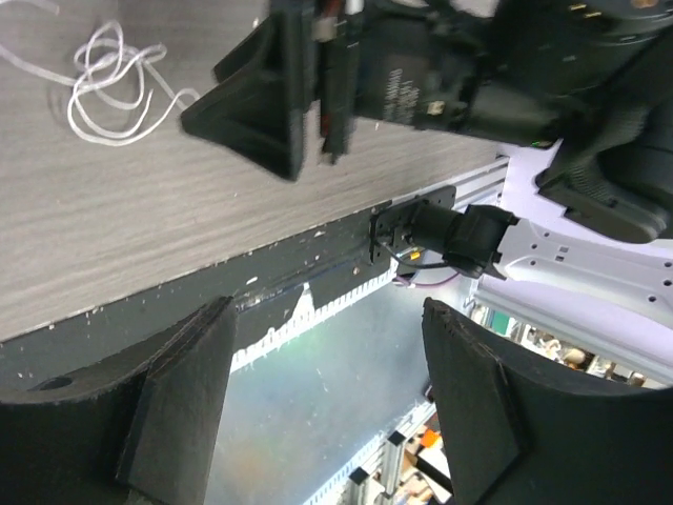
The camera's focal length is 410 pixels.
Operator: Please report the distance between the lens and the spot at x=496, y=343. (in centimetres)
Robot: Around 9.9 centimetres
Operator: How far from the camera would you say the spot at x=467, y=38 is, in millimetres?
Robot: Around 185 millimetres
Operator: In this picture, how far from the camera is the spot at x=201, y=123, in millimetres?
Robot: Around 234 millimetres
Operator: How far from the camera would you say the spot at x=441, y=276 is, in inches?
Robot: Around 28.7 inches
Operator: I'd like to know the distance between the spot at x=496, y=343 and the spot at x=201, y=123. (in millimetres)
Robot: Around 203 millimetres
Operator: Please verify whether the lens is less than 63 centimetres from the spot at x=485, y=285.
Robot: No
